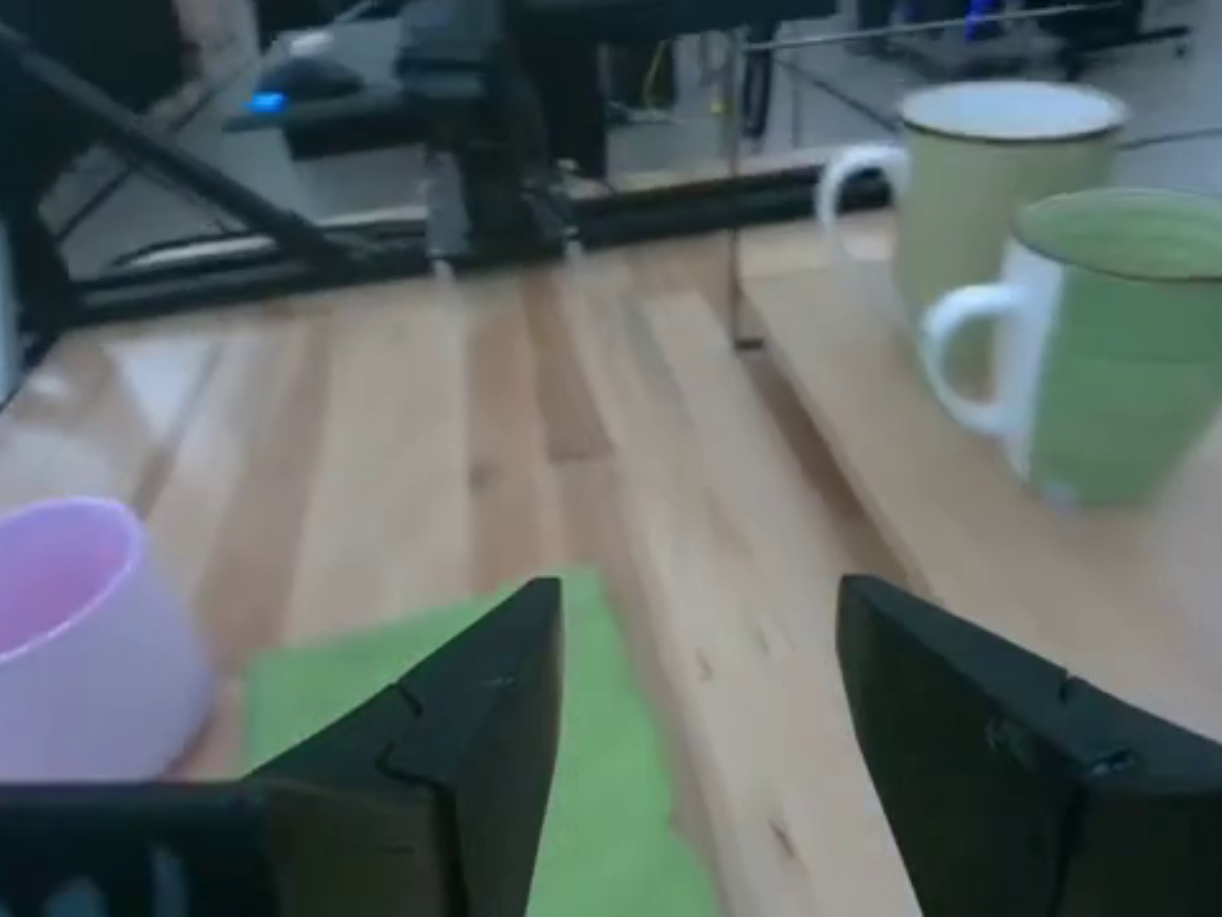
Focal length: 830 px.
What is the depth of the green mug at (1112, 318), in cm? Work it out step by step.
Physical size ≈ 9.6 cm
Opposite edges: (1014, 229), (1217, 412)
Size in the image = √((1217 - 1014)² + (412 - 229)²) = 273 px
Depth = focal length · physical size / size in the image = 830 · 9.6 / 273 = 29.2 cm
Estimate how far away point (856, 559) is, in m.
0.383
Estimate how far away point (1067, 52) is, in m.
3.955
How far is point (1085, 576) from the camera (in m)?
0.301
